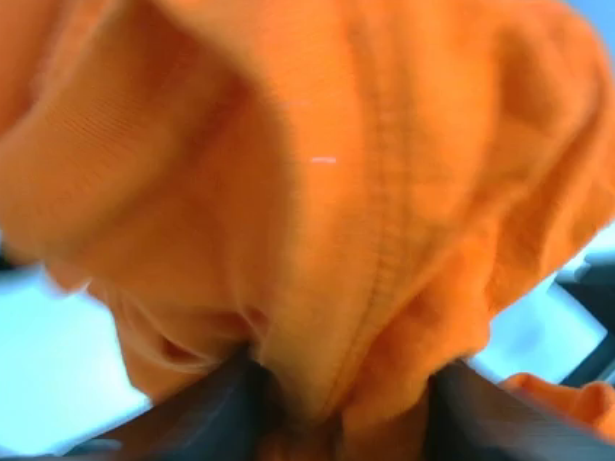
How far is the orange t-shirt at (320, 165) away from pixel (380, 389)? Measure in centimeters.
4.4
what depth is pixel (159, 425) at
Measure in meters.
0.084
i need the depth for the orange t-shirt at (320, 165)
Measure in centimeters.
9.9
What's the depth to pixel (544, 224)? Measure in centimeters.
12.1
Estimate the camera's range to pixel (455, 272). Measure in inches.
4.4
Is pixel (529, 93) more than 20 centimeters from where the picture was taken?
No
